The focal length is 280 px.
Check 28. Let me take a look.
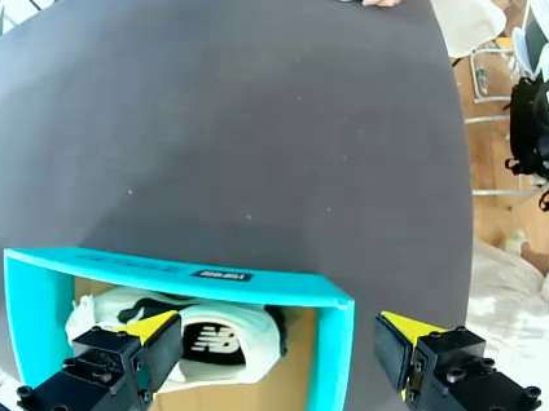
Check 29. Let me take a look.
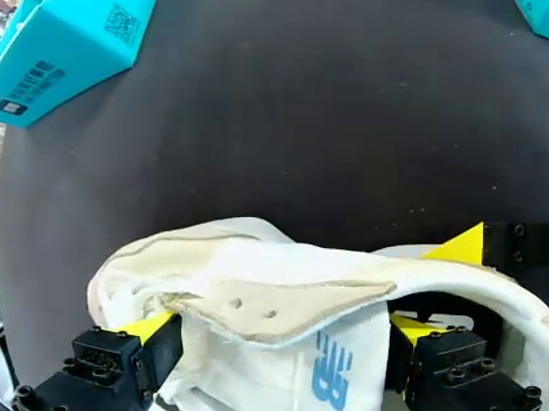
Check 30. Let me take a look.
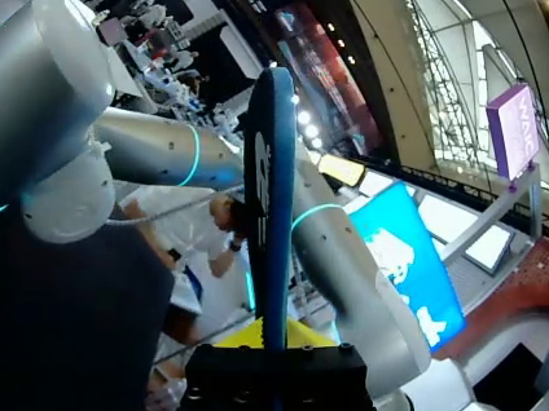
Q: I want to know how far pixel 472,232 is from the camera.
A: 159.0 cm.
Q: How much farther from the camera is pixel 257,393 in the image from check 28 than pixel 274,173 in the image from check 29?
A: 11.5 cm.
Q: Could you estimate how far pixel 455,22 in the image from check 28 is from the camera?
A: 69.2 cm.
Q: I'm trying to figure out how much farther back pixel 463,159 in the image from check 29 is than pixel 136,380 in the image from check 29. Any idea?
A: 8.4 cm.
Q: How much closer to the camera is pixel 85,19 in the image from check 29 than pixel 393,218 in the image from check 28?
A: 16.6 cm.
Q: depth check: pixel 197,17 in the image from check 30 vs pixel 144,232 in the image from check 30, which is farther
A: Pixel 197,17 in the image from check 30.
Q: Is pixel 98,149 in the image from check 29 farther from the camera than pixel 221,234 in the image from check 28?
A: Nope.
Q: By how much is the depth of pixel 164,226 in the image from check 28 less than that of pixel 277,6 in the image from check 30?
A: 540.9 cm.
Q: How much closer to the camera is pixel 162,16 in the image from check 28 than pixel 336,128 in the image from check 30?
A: 601.1 cm.
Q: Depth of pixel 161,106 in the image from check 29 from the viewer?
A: 22.5 cm.
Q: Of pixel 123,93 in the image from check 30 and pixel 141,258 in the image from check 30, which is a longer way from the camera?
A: Pixel 123,93 in the image from check 30.
